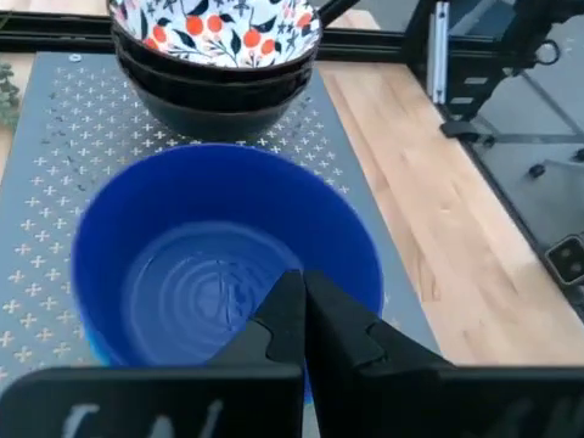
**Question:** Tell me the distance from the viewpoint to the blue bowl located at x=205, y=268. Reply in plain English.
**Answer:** From where the picture was taken, the blue bowl located at x=205, y=268 is about 7.6 inches away.

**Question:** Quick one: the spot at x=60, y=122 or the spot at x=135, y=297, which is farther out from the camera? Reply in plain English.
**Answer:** In terms of distance to the camera, between the spot at x=135, y=297 and the spot at x=60, y=122 the larger belongs to the spot at x=60, y=122.

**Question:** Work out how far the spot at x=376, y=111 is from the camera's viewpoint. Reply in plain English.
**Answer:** The camera sees the spot at x=376, y=111 at a depth of 24.1 inches.

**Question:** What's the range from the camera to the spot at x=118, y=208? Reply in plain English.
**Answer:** The spot at x=118, y=208 has a depth from the camera of 6.4 inches.

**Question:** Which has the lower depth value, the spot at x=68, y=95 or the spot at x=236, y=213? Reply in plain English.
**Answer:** From the camera's viewpoint, the closer of the spot at x=68, y=95 and the spot at x=236, y=213 is the spot at x=236, y=213.

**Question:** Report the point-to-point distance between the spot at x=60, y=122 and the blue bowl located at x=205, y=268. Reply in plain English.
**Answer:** The distance of the spot at x=60, y=122 from the blue bowl located at x=205, y=268 is about 6.2 inches.

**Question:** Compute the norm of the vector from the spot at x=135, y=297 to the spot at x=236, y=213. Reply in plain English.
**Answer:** As the crow flies, the spot at x=135, y=297 to the spot at x=236, y=213 is 2.5 inches.

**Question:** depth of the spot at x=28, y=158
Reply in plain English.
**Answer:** The distance between the lens and the spot at x=28, y=158 is 9.1 inches.

